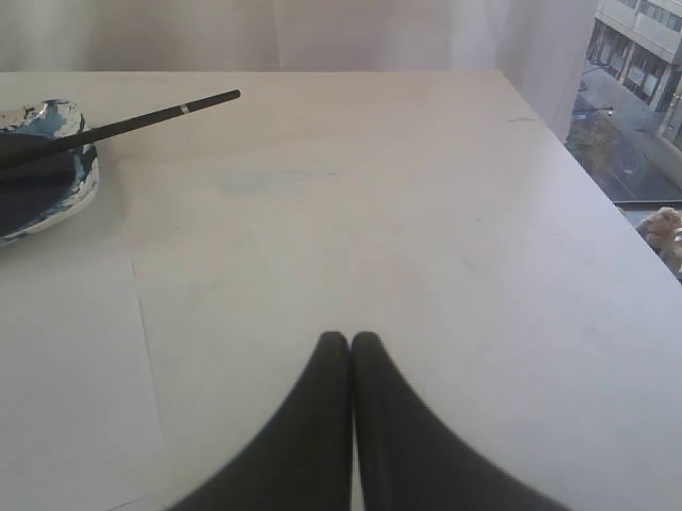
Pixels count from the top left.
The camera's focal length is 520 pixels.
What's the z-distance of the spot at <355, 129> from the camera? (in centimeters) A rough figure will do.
56 centimeters, roughly.
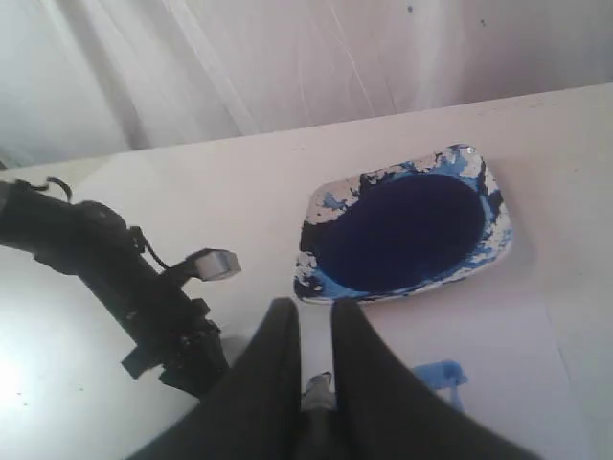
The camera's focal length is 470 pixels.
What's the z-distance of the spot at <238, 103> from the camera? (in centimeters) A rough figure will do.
111 centimeters, roughly.
